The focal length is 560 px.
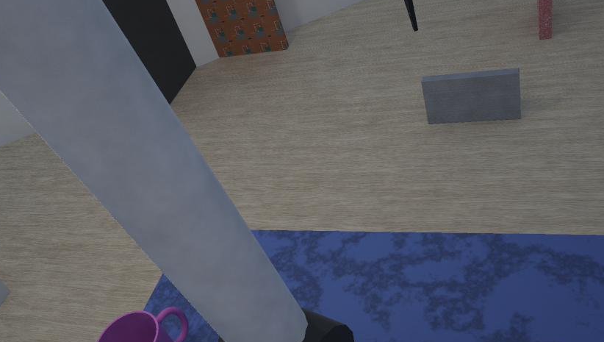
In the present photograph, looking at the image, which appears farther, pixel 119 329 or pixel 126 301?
pixel 126 301

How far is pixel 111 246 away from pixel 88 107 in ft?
6.363

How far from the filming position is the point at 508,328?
0.717 meters

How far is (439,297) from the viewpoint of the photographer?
0.780 metres

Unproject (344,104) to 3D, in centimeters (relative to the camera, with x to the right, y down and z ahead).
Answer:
(18.4, -29.2, 243.1)

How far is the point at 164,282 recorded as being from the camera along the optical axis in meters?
0.952

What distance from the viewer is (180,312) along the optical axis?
31.45 inches

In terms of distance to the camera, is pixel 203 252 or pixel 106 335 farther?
pixel 106 335

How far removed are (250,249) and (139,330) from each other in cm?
39.8

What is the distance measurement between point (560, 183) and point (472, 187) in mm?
267

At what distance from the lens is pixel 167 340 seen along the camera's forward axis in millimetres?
758

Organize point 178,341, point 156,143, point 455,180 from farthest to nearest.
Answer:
point 455,180, point 178,341, point 156,143

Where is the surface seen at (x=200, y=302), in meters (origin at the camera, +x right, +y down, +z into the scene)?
(-0.089, 0.115, 0.487)

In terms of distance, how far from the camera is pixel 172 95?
2.887 m

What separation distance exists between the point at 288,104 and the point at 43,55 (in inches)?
88.90

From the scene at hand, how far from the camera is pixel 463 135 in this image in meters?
2.060

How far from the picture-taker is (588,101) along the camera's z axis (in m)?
2.009
